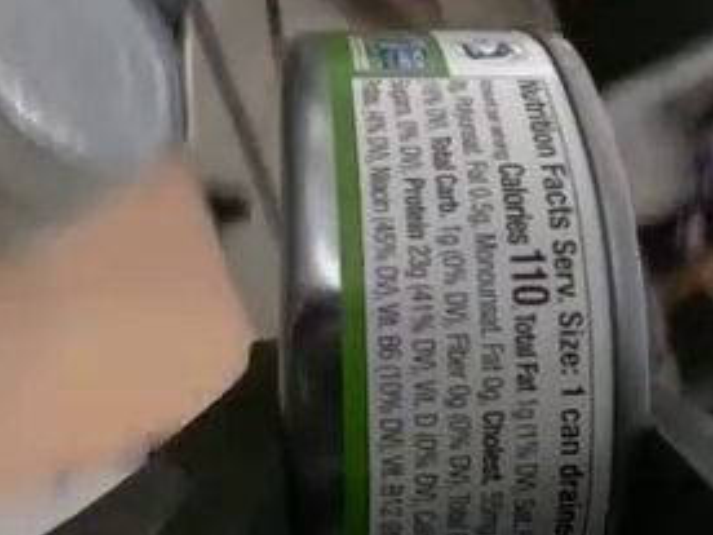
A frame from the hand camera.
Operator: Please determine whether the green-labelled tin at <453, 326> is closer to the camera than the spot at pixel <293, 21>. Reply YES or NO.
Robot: YES.
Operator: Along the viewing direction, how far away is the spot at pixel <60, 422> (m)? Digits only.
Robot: 0.268
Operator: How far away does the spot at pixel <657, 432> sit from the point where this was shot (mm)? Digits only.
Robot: 80
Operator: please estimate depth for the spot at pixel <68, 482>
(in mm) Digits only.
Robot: 262
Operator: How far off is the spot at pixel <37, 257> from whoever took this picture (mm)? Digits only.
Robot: 284
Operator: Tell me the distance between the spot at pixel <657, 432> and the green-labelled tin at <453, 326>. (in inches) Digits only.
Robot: 0.9
